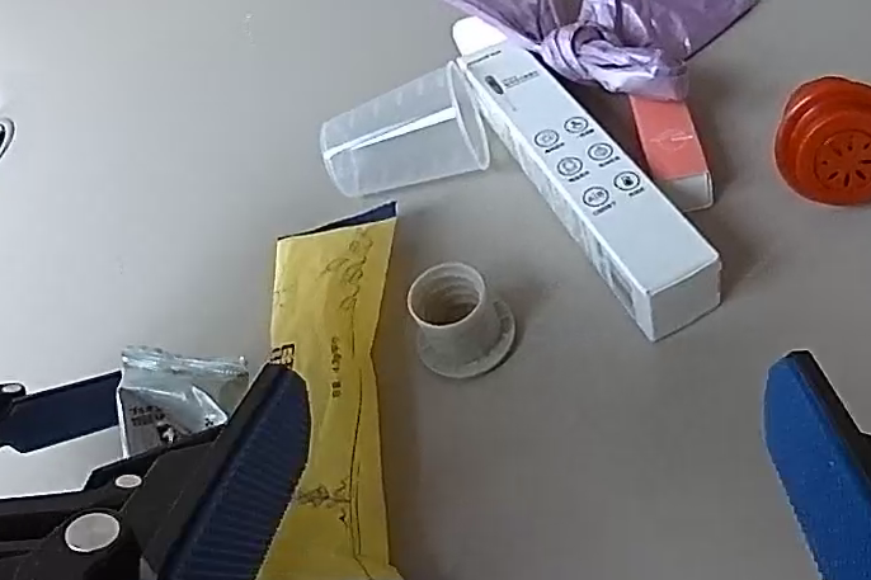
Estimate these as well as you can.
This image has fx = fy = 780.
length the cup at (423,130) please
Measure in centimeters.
Approx. 6.1cm
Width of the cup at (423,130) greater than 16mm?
Yes
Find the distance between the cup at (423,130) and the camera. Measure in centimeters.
Approx. 28.5cm
